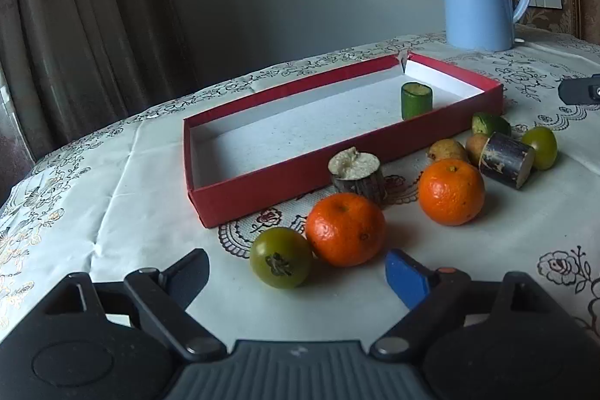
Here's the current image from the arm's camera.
**Question:** Tell me if the green round fruit seen at <280, 253> would slide into a 0.7 inches opening without touching the sides.
**Answer:** No

**Question:** How far is the red box from me, looking through this camera?
**Answer:** 8.6 inches

**Question:** When you look at this picture and think about how far things are from the camera, which would you say is nearer, the green round fruit seen at <280, 253> or the blue kettle?
**Answer:** The green round fruit

